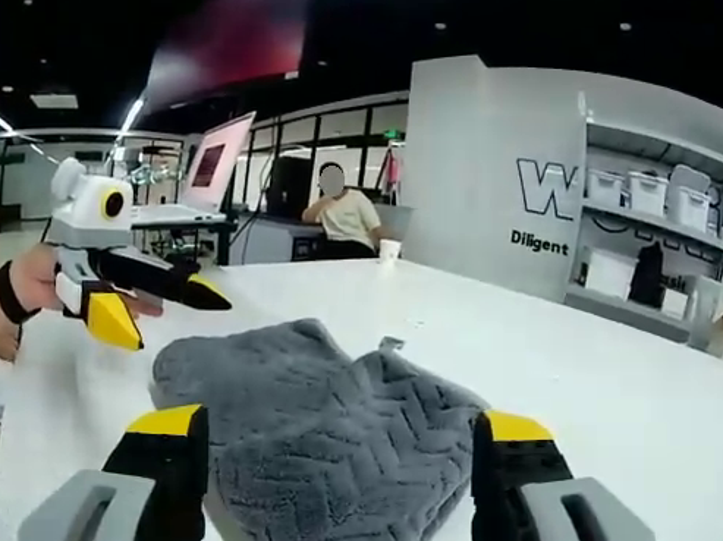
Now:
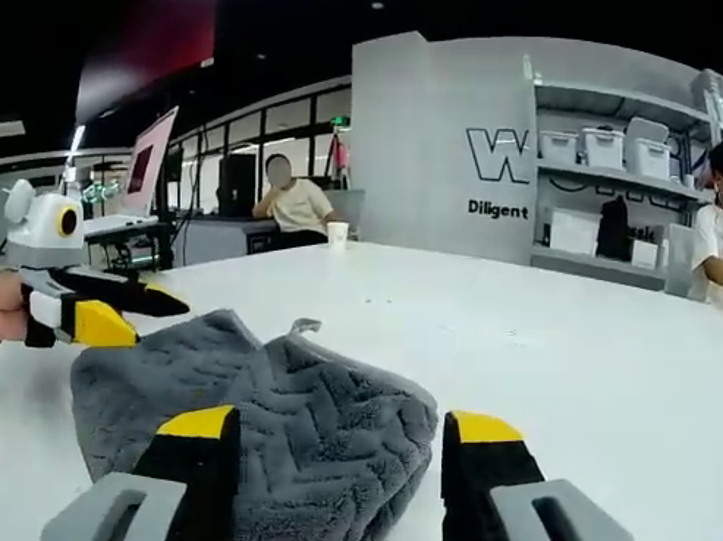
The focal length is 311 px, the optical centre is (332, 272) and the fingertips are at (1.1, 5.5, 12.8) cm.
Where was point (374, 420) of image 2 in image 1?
[453, 425]
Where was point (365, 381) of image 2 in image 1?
[448, 394]
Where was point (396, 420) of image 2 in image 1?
[467, 426]
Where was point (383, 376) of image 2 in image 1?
[461, 390]
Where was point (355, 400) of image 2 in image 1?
[440, 409]
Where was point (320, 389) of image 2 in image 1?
[412, 398]
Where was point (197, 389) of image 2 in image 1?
[293, 388]
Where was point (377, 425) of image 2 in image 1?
[454, 429]
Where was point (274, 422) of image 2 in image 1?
[376, 422]
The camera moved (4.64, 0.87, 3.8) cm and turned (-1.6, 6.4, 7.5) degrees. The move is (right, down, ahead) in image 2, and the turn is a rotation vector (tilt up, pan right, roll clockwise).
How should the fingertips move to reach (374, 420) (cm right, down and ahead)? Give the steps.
Same point in image 1: (453, 425)
Lens distortion: too large to triangulate
Depth ≈ 13.6 cm
Right of the camera ≈ 2.0 cm
Down from the camera ≈ 7.1 cm
Offset = (right, down, depth) - fingertips = (2.0, 7.1, 13.6) - (1.1, 5.5, 12.8) = (0.9, 1.6, 0.8) cm
Between the fingers? maybe
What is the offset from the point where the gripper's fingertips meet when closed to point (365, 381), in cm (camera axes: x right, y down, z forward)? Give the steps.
Same point in image 1: (448, 394)
Lens distortion: too large to triangulate
Depth ≈ 15.2 cm
Right of the camera ≈ 1.7 cm
Down from the camera ≈ 5.6 cm
Offset = (right, down, depth) - fingertips = (1.7, 5.6, 15.2) - (1.1, 5.5, 12.8) = (0.6, 0.1, 2.4) cm
Between the fingers? no
